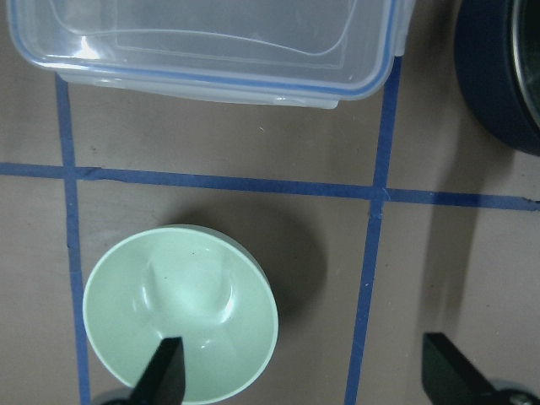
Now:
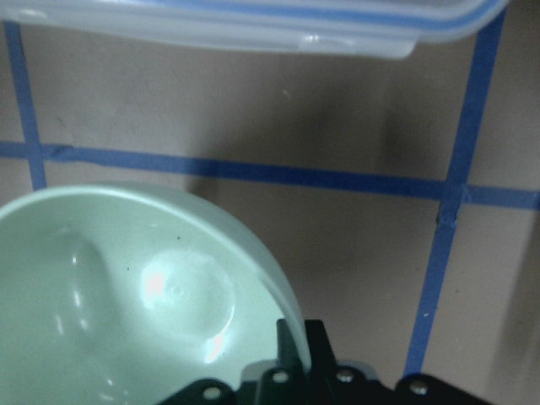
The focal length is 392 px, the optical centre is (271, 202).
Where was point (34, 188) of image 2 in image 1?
[66, 200]
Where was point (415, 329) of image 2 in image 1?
[359, 296]
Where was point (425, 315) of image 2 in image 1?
[366, 285]
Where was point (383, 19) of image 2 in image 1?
[320, 89]
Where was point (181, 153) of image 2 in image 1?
[186, 171]
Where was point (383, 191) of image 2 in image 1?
[331, 195]
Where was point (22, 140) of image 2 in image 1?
[60, 164]
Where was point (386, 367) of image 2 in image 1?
[340, 329]
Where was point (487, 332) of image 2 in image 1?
[409, 295]
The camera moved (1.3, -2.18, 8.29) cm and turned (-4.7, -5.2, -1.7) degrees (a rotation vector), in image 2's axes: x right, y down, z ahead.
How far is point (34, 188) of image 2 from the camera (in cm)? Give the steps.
In image 1: (66, 200)
Lens distortion: small
Corrected for the turn = (66, 200) rotated by (4.7, 5.2, 1.7) degrees = (109, 163)
Shift in x = 109 - 34 = 75 px
Pixels from centre = 109 - 271 = -162 px
Depth = (focal length * move right - pixels from centre * move ahead) / shift = (392 * 1.3 - (-162) * 8.29) / 75 = (509.6 - (-1342.98)) / 75 = 1852.58 / 75 = 24.7 cm
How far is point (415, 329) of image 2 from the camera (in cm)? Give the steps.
In image 1: (359, 296)
Lens distortion: small
Corrected for the turn = (359, 296) rotated by (4.7, 5.2, 1.7) degrees = (393, 268)
Shift in y = 268 - 329 = -61 px
Pixels from centre = 268 - 202 = 66 px
Depth = (focal length * move down - pixels from centre * move ahead) / shift = (392 * (-2.18) - 66 * 8.29) / (-61) = (-854.56 - 547.14) / (-61) = -1401.7 / (-61) = 23.0 cm
